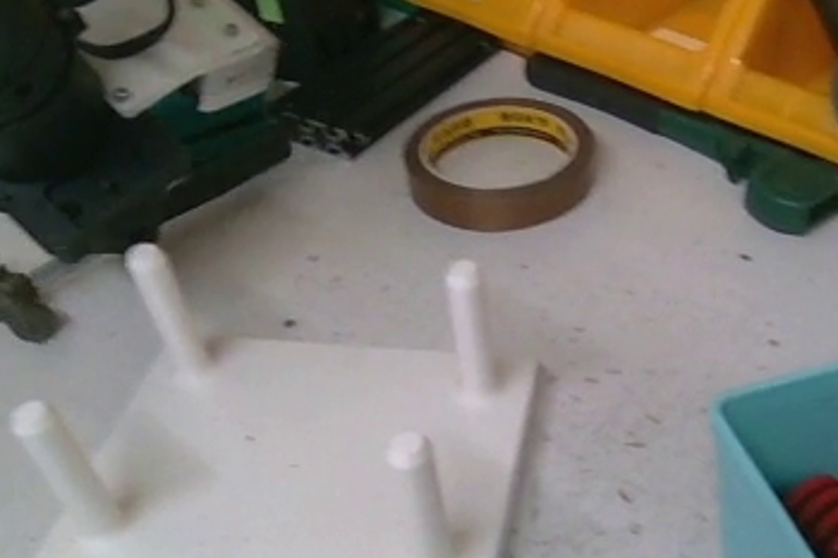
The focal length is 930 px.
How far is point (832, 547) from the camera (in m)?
0.290
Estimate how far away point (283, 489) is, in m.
0.337
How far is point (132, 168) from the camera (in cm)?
36.0
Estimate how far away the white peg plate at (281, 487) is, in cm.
30.5
